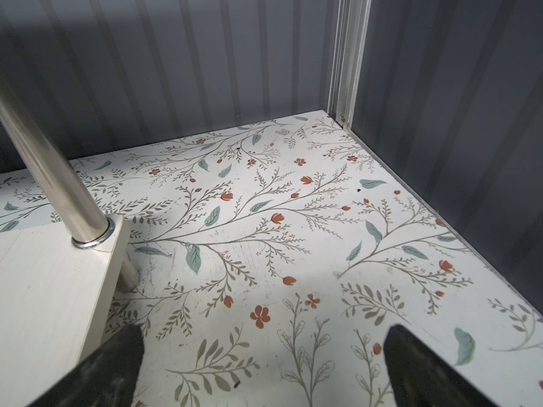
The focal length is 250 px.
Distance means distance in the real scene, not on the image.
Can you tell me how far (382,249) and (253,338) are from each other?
14.4 cm

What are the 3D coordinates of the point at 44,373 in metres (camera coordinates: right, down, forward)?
(-0.118, 0.083, 0.128)

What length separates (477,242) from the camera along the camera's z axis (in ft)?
0.969

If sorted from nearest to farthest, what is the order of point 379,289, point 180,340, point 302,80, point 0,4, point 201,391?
point 201,391 → point 180,340 → point 379,289 → point 0,4 → point 302,80

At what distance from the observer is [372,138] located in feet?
1.452

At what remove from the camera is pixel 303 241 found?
0.261 metres

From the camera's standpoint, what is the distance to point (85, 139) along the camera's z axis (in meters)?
0.414

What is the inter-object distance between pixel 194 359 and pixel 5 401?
102 millimetres

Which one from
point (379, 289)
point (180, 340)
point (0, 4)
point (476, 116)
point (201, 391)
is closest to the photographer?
point (201, 391)

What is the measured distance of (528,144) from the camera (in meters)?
0.223

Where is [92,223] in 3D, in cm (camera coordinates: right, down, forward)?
(-13.2, 1.4, 17.9)

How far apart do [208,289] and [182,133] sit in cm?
31.7

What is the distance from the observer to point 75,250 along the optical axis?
0.182 meters

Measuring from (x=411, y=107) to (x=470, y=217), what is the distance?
0.493 feet

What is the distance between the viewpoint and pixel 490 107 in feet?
0.805

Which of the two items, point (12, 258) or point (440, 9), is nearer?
point (12, 258)

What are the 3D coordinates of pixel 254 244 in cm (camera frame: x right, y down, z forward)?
(-1.9, 4.0, 26.1)

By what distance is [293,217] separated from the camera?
0.933 feet

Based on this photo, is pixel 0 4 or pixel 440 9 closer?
pixel 440 9

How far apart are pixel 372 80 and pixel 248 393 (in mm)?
429

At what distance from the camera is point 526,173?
22.9cm

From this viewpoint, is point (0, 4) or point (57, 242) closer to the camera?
point (57, 242)
